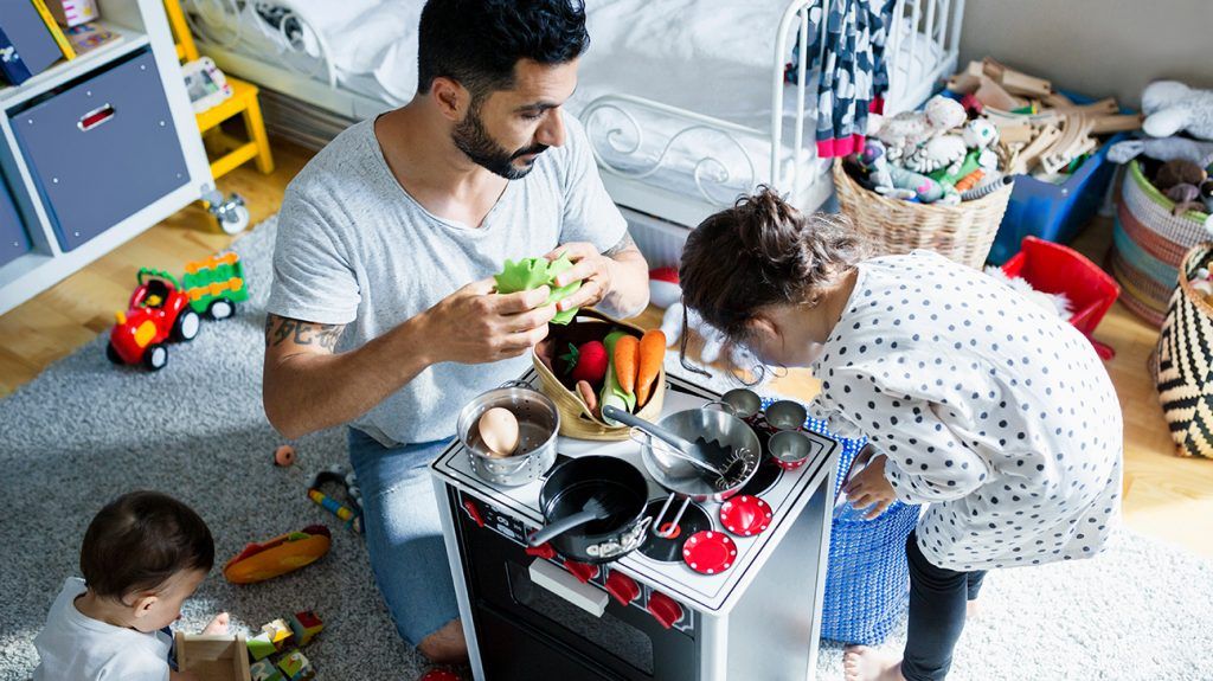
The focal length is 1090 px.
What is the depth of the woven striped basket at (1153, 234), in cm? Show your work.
Edge pixels: (1142, 162), (1142, 320)
True span: about 33.9 cm
Span in pixels = 320 - 162 = 158 px
Distance from the camera = focal length * true span / span in pixels = 1090 * 33.9 / 158 = 233.9 cm
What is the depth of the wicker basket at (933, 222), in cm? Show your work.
Edge pixels: (831, 174), (1011, 195)
True span: about 37.6 cm
Span in pixels = sqrt((1011 - 831)^2 + (195 - 174)^2) = 181 px
Distance from the camera = focal length * true span / span in pixels = 1090 * 37.6 / 181 = 226.4 cm
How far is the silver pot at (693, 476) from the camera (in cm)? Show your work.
Edge pixels: (640, 455), (762, 455)
True span: about 14.3 cm
Span in pixels = 762 - 640 = 122 px
Distance from the camera = focal length * true span / span in pixels = 1090 * 14.3 / 122 = 127.8 cm
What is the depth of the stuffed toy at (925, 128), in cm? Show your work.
Edge pixels: (881, 142), (964, 107)
True span: about 19.3 cm
Span in pixels = sqrt((964 - 881)^2 + (142 - 107)^2) = 90 px
Distance from the camera = focal length * true span / span in pixels = 1090 * 19.3 / 90 = 233.7 cm
